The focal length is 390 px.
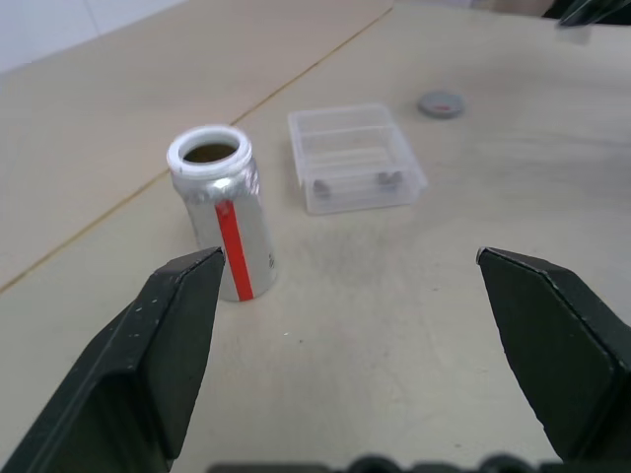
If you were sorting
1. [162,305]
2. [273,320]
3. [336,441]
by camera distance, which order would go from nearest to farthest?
[162,305], [336,441], [273,320]

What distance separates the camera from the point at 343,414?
0.654ft

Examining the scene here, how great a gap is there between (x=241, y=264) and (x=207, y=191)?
53 millimetres

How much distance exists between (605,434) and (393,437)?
0.145 m

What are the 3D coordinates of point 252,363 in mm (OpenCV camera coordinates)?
(-36, 71, 222)

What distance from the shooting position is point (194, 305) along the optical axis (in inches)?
3.07

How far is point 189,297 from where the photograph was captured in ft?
0.246

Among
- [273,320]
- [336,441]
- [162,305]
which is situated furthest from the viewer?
[273,320]

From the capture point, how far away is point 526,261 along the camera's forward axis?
0.275ft

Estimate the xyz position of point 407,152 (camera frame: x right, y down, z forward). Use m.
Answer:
(0.079, -0.075, 0.335)

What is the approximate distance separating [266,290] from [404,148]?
179mm

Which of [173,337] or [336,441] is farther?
[336,441]

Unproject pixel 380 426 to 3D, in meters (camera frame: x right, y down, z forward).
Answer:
(0.032, 0.095, 0.194)

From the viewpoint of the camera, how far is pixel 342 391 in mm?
208

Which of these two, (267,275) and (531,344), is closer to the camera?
(531,344)

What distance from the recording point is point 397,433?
192 mm

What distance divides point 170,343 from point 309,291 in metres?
0.191

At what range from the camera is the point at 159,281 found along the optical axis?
0.073m

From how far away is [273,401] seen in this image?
0.206m

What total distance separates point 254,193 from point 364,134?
0.194 meters

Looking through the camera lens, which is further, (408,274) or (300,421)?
(408,274)

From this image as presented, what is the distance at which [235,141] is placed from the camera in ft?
0.691

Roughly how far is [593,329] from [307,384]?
170mm
